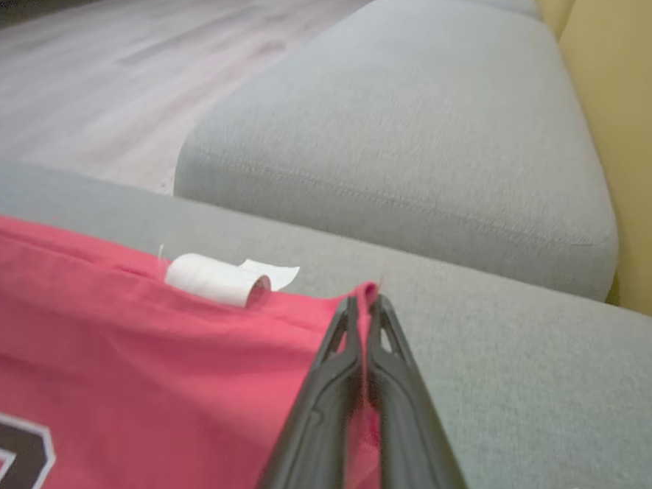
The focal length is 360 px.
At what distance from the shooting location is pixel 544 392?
18.9 cm

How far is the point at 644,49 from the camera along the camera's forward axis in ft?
1.748

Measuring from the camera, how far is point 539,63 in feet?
2.302

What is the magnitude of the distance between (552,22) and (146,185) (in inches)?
53.55

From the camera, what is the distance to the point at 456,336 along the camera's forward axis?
21.7 cm

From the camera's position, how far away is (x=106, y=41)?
5.728 feet

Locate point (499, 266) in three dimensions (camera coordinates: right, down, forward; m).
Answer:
(0.185, 0.024, 0.372)

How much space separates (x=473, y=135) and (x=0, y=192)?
47.8 cm

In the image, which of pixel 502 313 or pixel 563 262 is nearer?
pixel 502 313

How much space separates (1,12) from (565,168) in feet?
9.300

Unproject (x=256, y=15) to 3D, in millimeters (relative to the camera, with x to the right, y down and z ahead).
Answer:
(-392, -1295, 2200)

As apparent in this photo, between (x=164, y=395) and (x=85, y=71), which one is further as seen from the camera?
(x=85, y=71)

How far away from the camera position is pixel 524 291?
0.271 meters

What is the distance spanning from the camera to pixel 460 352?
0.208 meters

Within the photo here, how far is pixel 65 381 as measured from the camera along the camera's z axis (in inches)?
6.80

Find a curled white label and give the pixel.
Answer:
(219,280)

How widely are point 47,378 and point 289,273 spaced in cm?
14.1

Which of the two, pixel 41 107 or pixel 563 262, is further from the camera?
pixel 41 107
